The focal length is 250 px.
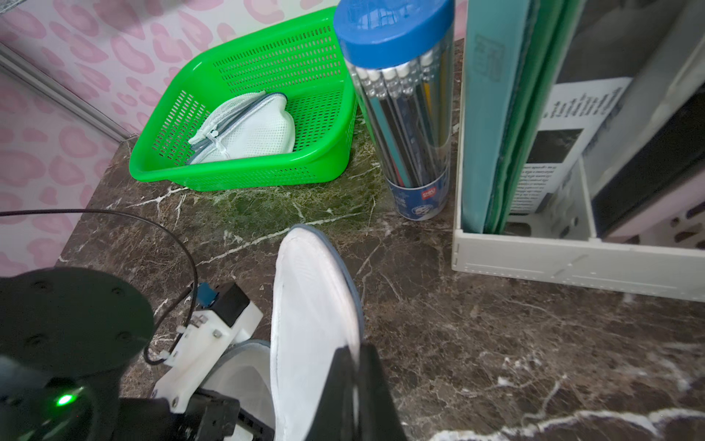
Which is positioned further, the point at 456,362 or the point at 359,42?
the point at 456,362

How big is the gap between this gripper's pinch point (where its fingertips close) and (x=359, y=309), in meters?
0.018

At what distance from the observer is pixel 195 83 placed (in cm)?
47.1

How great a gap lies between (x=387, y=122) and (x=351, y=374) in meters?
0.146

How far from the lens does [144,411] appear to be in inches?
5.76

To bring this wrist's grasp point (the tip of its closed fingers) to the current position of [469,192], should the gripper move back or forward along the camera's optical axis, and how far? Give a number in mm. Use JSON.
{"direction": "forward", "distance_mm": 62}

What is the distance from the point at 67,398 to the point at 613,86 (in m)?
0.307

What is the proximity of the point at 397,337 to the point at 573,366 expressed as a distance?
0.476 feet

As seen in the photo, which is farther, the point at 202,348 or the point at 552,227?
the point at 552,227

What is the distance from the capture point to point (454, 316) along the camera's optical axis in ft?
0.805

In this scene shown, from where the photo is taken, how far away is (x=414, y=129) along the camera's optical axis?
0.175 meters

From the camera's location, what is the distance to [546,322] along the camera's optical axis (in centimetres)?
22.0

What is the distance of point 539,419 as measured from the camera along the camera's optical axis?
0.197 meters

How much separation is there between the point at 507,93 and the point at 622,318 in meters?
0.241

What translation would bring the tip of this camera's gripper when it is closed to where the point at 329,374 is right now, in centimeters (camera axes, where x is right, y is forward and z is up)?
(-0.7, -1.5, 0.4)

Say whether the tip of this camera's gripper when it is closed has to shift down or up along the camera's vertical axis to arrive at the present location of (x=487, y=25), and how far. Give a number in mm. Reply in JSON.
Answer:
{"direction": "up", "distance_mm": 107}

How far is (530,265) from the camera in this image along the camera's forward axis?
206 mm

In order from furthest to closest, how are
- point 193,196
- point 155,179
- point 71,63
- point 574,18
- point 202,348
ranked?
point 71,63, point 193,196, point 155,179, point 202,348, point 574,18

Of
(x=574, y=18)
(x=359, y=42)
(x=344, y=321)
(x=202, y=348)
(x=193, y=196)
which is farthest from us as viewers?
(x=193, y=196)

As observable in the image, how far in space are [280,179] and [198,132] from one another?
16.1 centimetres

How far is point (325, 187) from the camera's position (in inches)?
14.38

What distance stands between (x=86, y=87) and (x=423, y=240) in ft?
2.644

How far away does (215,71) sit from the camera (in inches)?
18.57

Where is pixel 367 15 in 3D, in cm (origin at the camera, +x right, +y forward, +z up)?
(1.0, 13.5, 10.5)

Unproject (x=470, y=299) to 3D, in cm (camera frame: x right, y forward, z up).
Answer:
(12.1, 24.7, -7.3)

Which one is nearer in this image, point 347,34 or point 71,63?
point 347,34

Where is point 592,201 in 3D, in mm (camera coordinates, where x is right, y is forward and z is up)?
(168, 170, 13)
